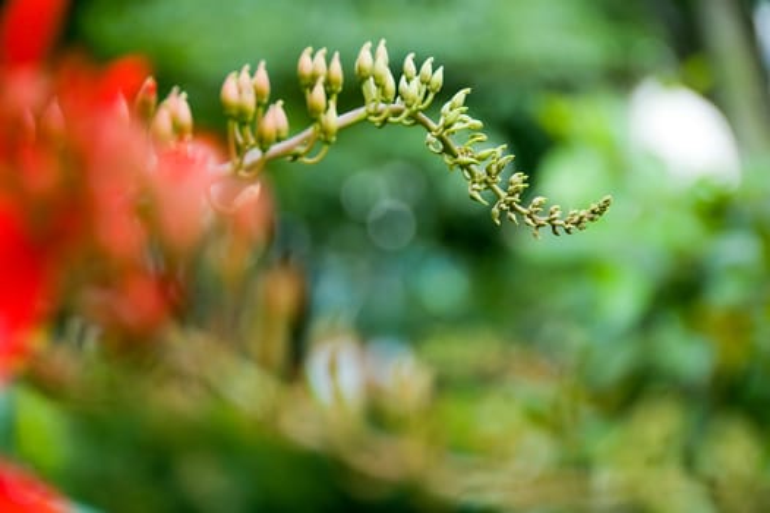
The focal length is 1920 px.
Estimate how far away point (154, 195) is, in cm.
61.3
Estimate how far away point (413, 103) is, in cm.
63.7
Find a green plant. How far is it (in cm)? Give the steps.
Location: (379, 110)
Edge pixels: (173, 93), (608, 198)
Apparent span = sqrt((608 - 173)^2 + (198 - 93)^2) = 447 px
Actual span: about 14.9 cm
Depth = focal length * actual span / apparent span = 1920 * 14.9 / 447 = 64.0 cm
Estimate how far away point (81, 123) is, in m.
0.590
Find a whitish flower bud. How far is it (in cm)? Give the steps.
Location: (246, 96)
Edge pixels: (245, 66), (248, 120)
Apparent span = sqrt((248 - 245)^2 + (120 - 66)^2) = 54 px
Actual span: about 1.8 cm
Depth = focal length * actual span / apparent span = 1920 * 1.8 / 54 = 64.0 cm
